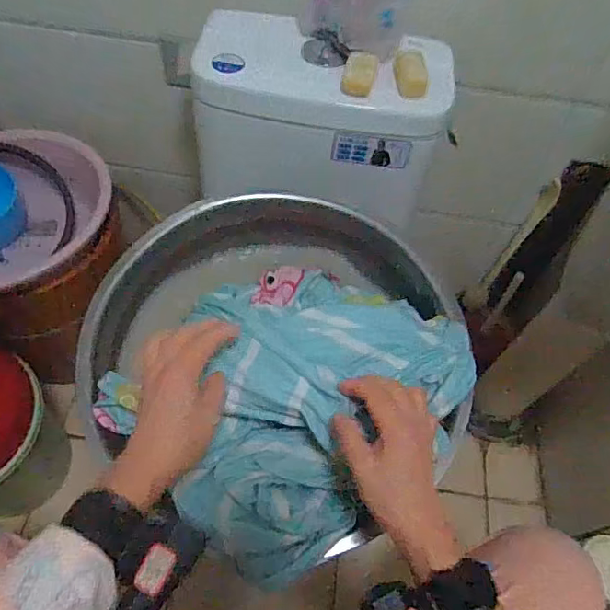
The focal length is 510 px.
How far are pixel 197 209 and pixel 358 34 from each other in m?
0.312

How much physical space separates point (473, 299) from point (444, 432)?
2.404 feet

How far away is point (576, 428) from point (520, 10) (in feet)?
2.511

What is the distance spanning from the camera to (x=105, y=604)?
32.8 centimetres

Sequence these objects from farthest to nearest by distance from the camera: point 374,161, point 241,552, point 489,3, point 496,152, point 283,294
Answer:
point 496,152 → point 489,3 → point 374,161 → point 283,294 → point 241,552

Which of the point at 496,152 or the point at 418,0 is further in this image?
the point at 496,152

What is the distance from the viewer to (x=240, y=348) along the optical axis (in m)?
0.498

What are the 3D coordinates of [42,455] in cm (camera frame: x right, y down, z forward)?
(-45.2, 26.0, 87.4)

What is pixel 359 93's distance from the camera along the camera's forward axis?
67.6 centimetres

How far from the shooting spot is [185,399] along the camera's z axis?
1.323 feet

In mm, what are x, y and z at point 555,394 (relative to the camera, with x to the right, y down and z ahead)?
(508, 181, 1045)

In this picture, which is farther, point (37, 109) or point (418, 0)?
point (37, 109)

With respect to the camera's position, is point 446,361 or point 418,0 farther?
point 418,0

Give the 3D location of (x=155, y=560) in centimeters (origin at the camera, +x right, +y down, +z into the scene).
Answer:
(-10.2, 17.6, 34.9)

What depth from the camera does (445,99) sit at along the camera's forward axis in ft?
2.278

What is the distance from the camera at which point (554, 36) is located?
0.857 m

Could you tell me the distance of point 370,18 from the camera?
661 mm

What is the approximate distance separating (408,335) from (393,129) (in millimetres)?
331

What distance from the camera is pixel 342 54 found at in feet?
2.306

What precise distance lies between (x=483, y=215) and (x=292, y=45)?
24.16 inches

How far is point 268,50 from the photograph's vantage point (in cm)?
71.1

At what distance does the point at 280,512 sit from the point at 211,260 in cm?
41.0

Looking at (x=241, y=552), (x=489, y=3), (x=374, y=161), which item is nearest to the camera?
(x=241, y=552)
